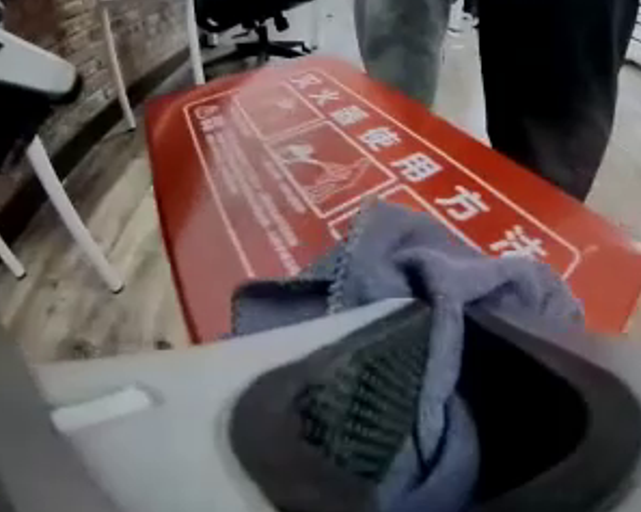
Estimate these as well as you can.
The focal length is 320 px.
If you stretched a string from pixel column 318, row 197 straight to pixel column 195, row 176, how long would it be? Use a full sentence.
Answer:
The distance separating pixel column 318, row 197 and pixel column 195, row 176 is roughly 8.5cm.
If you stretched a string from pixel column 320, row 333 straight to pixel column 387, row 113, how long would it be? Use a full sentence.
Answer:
The distance separating pixel column 320, row 333 and pixel column 387, row 113 is roughly 18.2cm.
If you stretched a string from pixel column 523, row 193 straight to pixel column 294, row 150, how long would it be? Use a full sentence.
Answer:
The distance separating pixel column 523, row 193 and pixel column 294, row 150 is roughly 14.6cm.
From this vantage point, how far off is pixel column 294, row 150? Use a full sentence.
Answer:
The distance between the camera and pixel column 294, row 150 comes out to 21.1cm.
